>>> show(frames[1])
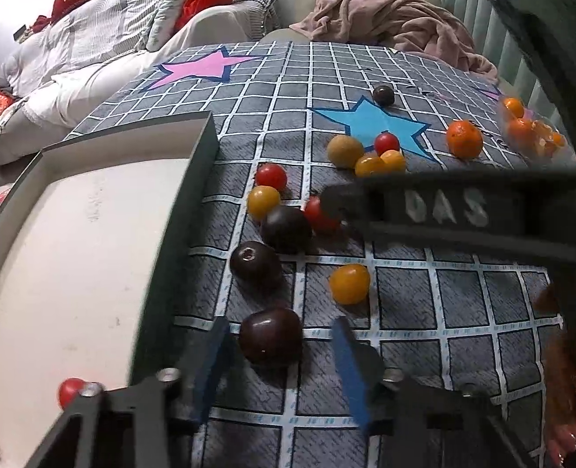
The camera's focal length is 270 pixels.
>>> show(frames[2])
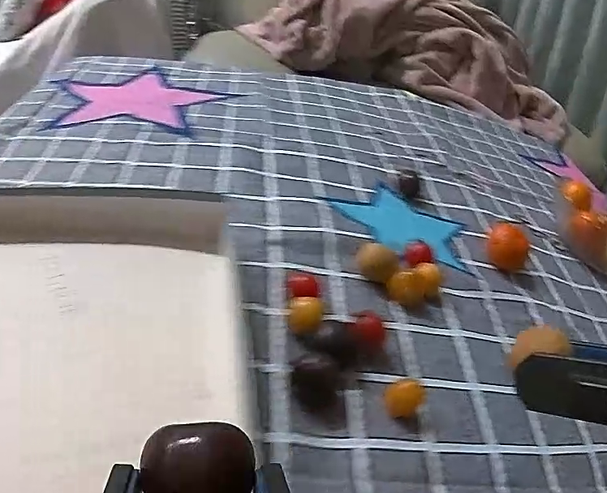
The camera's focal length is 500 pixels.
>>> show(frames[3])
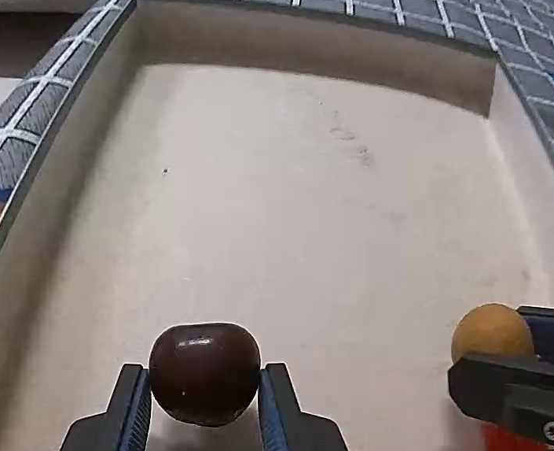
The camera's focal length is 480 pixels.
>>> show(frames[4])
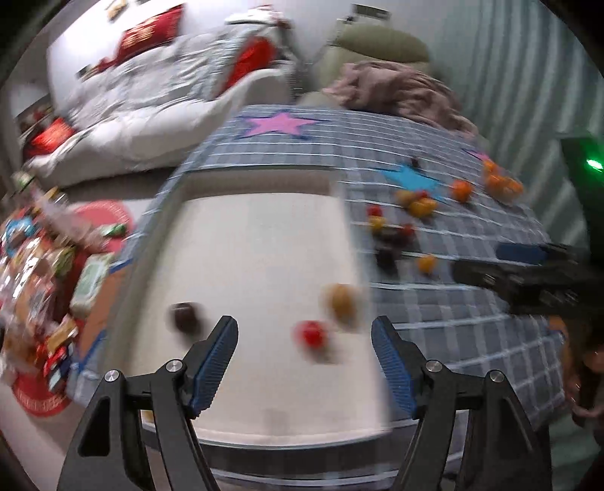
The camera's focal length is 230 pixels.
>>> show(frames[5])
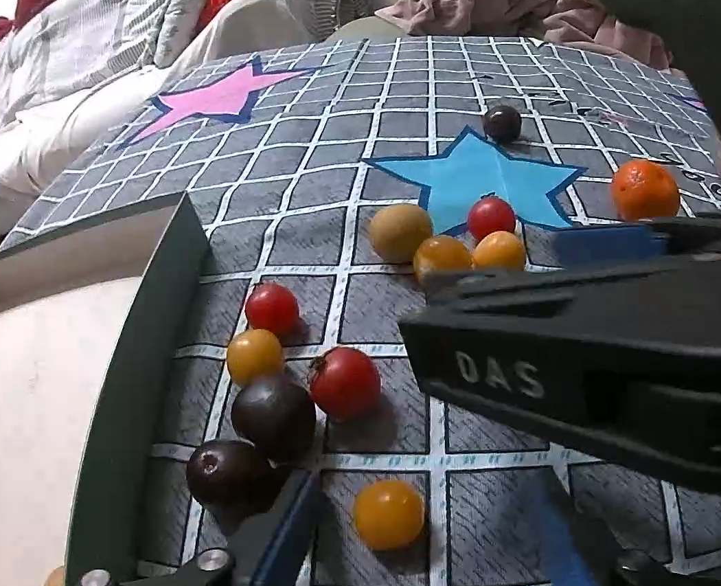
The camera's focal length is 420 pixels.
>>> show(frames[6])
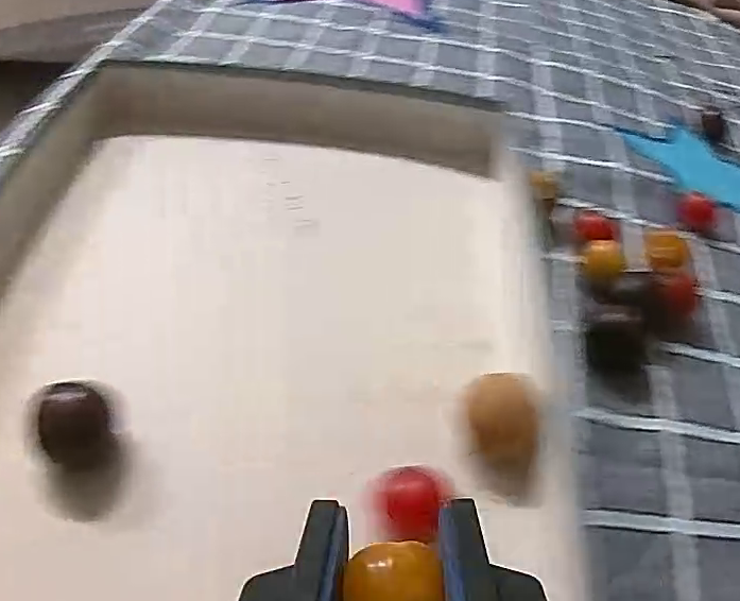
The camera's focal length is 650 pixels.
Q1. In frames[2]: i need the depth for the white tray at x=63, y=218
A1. 29.7 cm

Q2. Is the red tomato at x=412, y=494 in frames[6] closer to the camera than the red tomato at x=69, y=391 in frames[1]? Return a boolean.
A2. False

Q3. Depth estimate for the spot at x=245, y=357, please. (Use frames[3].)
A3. 11.3 cm

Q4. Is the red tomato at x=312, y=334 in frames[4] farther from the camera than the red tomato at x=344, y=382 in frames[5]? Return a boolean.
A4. True

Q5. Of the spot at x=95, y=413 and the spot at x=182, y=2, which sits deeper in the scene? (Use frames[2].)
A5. The spot at x=182, y=2

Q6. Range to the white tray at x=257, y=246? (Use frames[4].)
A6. 23.3 cm

